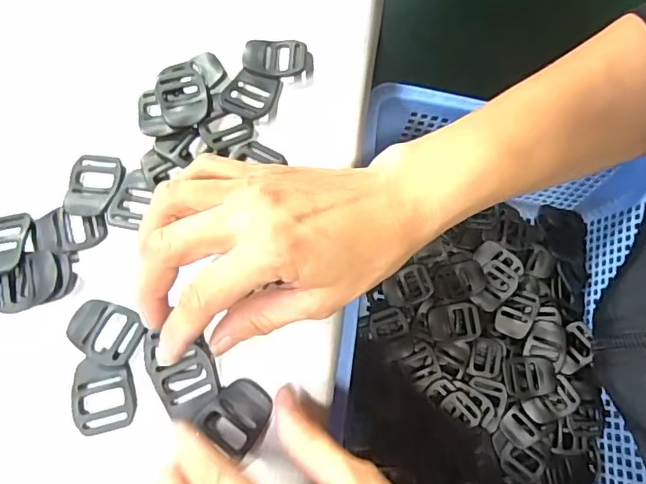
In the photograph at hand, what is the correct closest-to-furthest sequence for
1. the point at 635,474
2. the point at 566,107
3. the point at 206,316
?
the point at 206,316
the point at 566,107
the point at 635,474

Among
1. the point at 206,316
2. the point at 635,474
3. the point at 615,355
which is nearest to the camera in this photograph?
the point at 206,316

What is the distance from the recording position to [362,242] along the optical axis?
223mm

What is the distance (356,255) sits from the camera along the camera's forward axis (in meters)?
0.222

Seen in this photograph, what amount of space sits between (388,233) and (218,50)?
1597 millimetres

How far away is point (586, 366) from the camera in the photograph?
38.5cm

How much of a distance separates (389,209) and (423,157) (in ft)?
0.121

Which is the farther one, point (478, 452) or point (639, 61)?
point (478, 452)

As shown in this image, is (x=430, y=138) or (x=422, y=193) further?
(x=430, y=138)

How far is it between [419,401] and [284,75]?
0.809 ft

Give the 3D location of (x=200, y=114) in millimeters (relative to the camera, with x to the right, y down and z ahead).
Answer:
(-70, -73, 305)

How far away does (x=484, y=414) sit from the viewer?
1.238 feet

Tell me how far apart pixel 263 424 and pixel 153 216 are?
0.111 meters

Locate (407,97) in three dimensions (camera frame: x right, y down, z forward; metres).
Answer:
(0.058, -0.100, 0.359)

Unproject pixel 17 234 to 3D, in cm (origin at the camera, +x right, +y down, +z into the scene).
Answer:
(-16.3, -0.4, 28.9)

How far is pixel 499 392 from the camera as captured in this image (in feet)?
1.256

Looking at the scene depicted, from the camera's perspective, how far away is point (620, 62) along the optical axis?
0.867 feet

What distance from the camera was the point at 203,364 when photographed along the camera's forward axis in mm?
264

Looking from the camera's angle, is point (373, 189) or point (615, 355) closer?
point (373, 189)

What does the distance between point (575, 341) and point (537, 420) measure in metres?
0.069

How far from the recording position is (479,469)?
14.46 inches

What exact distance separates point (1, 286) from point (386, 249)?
20.2 centimetres

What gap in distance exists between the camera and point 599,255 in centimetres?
42.0
